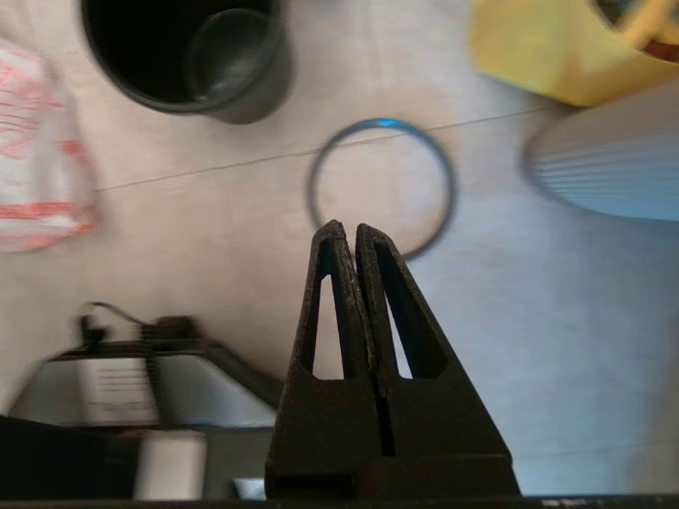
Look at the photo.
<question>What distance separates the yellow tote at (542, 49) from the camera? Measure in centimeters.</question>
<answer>61.1</answer>
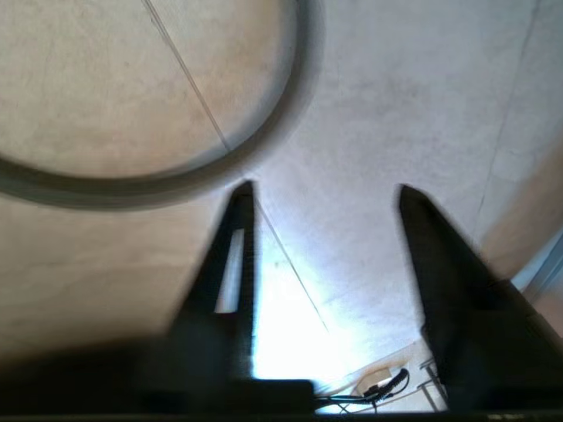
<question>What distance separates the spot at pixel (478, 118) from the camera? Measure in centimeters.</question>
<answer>40.7</answer>
